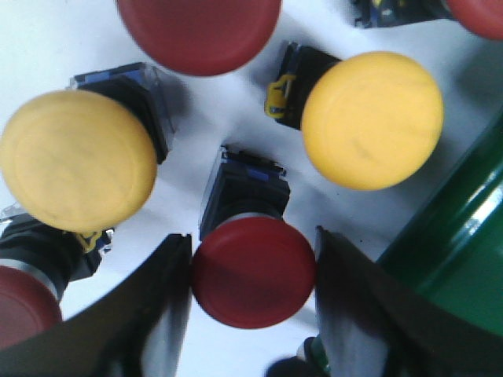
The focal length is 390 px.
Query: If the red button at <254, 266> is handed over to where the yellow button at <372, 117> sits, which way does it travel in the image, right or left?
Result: Right.
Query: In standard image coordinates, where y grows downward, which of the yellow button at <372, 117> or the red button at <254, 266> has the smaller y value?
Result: The yellow button.
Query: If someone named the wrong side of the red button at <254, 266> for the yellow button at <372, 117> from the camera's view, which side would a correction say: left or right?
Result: Right.
